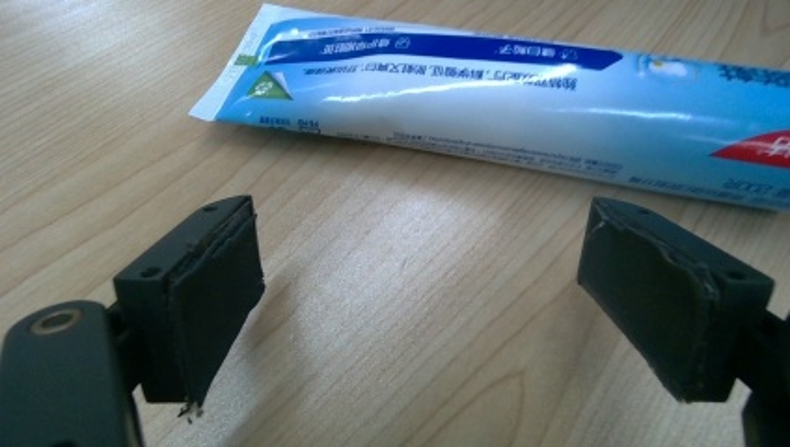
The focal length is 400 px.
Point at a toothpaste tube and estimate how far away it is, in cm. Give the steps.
Location: (649, 121)
Edges: (490, 159), (507, 37)
Size in the image = sqrt((507 - 490)**2 + (159 - 37)**2) = 123 px
Physical size ~ 3.5 cm
Depth = focal length * physical size / size in the image = 400 * 3.5 / 123 = 11.4 cm
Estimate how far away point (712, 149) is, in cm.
10.4
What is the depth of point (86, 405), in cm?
4.7
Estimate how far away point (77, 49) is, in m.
0.151
